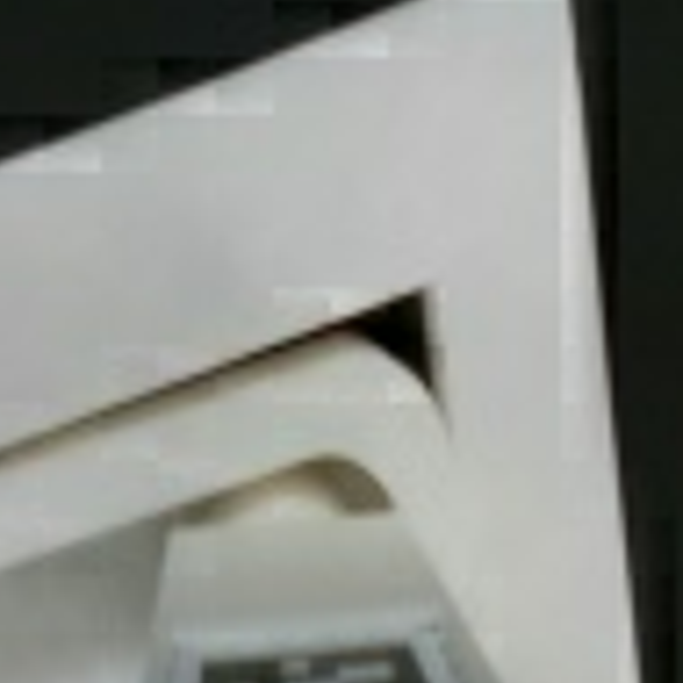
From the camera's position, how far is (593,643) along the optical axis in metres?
0.148

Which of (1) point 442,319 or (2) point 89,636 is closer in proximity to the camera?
(1) point 442,319

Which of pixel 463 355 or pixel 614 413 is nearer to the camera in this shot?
pixel 463 355

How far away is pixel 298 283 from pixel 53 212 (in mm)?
32

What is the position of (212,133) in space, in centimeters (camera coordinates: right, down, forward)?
(-1.6, -1.5, 14.5)

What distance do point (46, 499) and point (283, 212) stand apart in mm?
37

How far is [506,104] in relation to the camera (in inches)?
5.74

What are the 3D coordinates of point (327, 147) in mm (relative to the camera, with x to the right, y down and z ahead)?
(-2, -14, 146)

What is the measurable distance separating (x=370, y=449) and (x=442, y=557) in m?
0.012

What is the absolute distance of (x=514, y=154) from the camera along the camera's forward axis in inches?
5.75

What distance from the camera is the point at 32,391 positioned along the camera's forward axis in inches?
5.74

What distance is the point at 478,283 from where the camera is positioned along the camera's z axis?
5.76 inches

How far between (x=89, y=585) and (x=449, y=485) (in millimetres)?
58

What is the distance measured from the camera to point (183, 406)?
146 millimetres

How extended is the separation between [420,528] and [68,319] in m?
0.048

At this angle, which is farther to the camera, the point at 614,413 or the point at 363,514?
the point at 614,413

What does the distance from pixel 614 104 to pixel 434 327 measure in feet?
0.139

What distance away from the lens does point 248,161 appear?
0.477 feet

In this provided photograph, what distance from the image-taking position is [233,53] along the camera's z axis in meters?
0.171

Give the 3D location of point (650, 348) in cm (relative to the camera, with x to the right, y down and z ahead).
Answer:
(4.6, 0.1, 17.4)

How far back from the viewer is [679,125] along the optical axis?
17.3 centimetres
